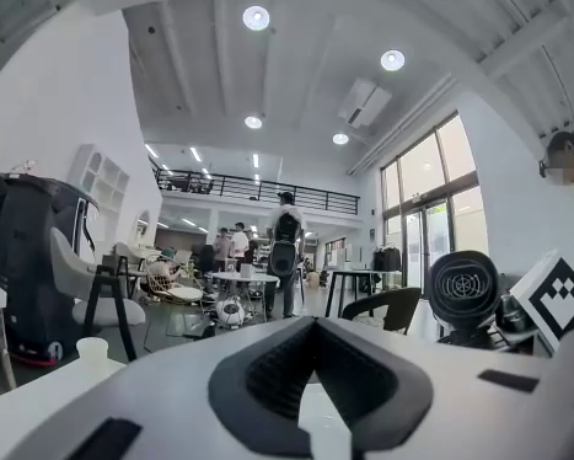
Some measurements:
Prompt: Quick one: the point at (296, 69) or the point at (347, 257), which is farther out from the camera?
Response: the point at (347, 257)

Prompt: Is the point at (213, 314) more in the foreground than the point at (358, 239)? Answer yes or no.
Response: yes

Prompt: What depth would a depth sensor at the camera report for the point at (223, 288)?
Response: 412 cm

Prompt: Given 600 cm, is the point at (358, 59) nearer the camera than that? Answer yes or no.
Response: yes

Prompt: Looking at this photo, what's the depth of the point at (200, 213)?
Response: 566 cm

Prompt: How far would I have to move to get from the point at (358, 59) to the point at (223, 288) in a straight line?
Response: 603 cm

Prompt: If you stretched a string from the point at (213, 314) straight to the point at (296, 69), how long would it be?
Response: 524 cm

